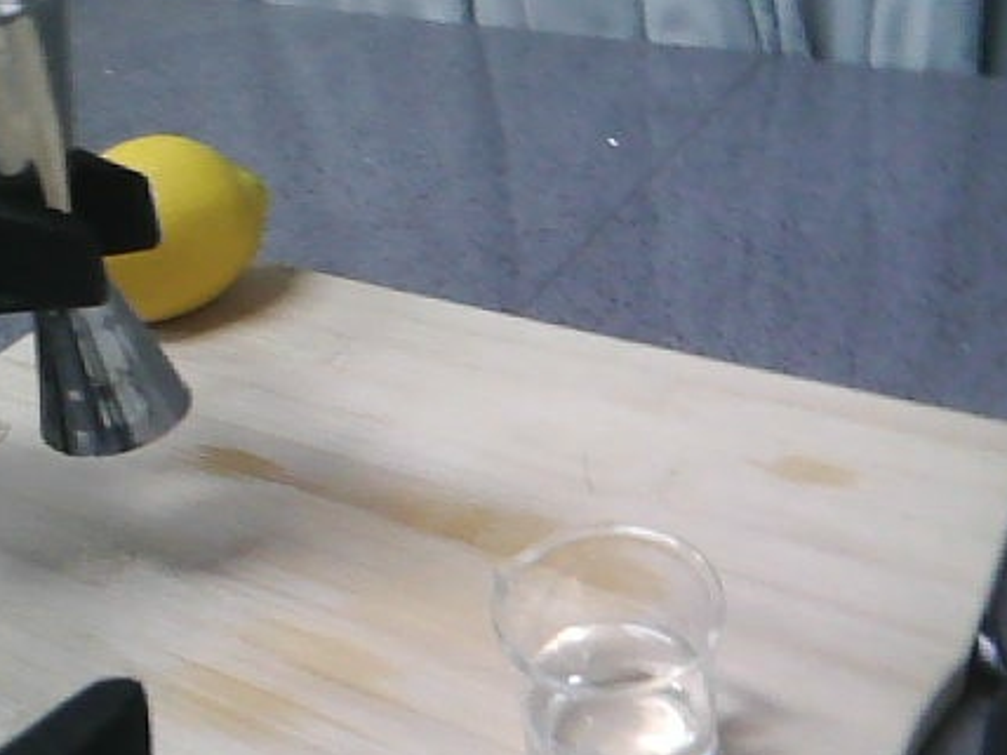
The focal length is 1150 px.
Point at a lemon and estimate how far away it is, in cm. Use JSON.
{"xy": [208, 198], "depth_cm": 43.2}
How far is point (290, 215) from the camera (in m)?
0.57
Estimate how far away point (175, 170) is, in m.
0.43
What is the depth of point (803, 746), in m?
0.28
